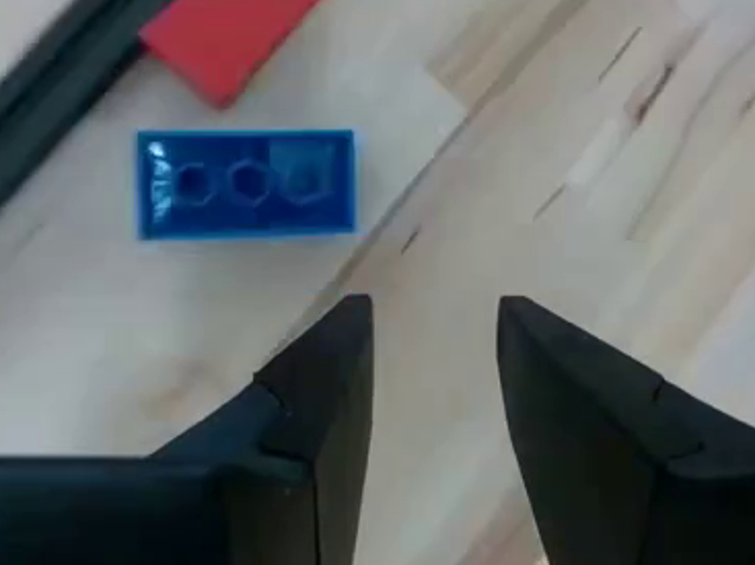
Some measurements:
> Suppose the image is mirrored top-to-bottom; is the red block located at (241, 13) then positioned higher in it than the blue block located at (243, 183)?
no
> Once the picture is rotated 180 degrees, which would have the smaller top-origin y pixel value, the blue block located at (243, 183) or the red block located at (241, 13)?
the blue block
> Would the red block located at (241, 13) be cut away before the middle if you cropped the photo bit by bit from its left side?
yes
